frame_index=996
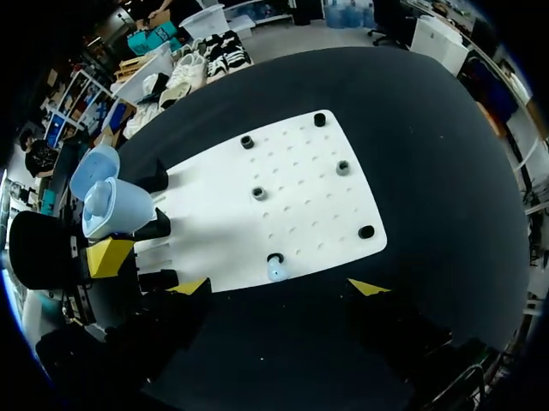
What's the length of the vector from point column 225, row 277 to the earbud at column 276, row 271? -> ~2.7 inches
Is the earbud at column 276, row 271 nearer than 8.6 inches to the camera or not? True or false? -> true
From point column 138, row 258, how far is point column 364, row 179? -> ~11.5 inches
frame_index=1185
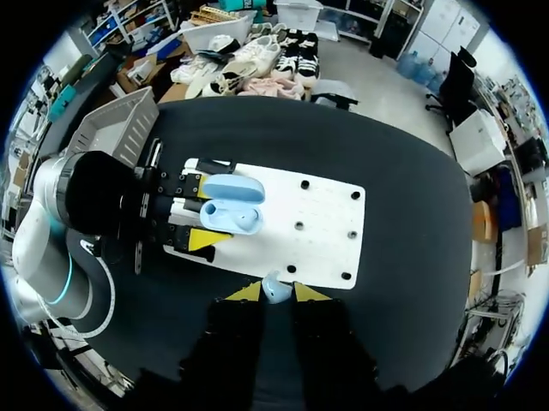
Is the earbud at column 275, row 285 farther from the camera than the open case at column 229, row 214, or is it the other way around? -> the open case
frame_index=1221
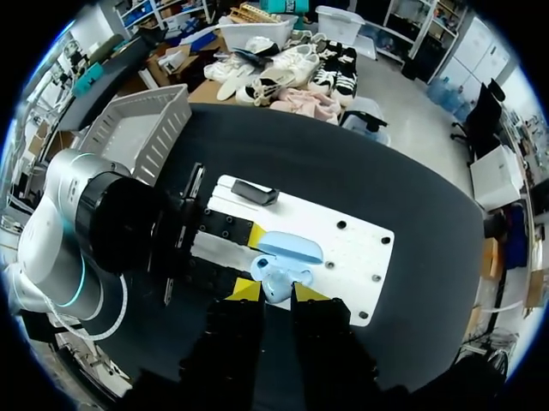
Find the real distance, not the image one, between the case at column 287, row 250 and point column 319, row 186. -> ~7.2 inches
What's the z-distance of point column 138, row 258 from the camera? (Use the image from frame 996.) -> ~7.5 inches
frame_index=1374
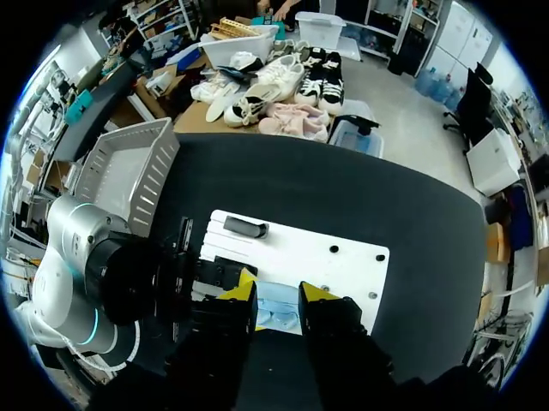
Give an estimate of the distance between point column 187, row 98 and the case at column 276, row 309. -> ~69.6 inches
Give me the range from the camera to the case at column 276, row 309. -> ~5.2 inches
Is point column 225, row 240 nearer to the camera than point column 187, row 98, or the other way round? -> point column 225, row 240
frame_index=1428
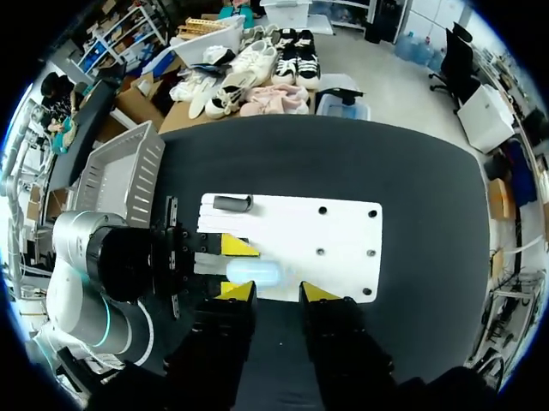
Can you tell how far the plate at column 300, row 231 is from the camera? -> ~10.4 inches
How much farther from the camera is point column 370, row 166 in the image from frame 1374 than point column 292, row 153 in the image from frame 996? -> 5.2 inches
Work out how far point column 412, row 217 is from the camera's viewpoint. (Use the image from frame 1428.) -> ~10.0 inches
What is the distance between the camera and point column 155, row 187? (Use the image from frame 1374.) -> ~11.5 inches
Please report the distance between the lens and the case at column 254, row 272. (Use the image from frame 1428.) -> ~5.7 inches
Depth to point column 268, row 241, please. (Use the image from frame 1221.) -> ~4.8 inches
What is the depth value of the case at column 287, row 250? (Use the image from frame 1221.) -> ~4.8 inches
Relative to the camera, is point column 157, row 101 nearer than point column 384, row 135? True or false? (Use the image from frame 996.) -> false
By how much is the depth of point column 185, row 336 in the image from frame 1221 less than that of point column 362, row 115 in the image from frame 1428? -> 25.9 inches
